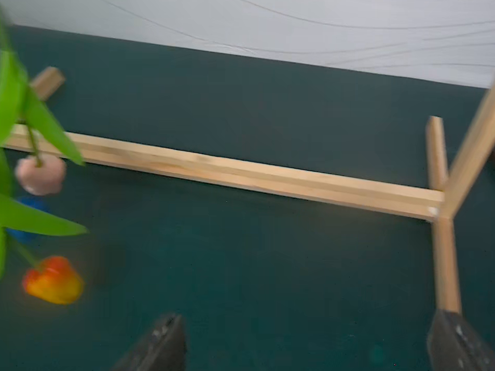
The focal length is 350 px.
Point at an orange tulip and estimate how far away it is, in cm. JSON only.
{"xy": [54, 284], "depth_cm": 33.2}
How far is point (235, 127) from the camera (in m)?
0.526
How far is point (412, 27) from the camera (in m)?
0.541
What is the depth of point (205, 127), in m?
0.527
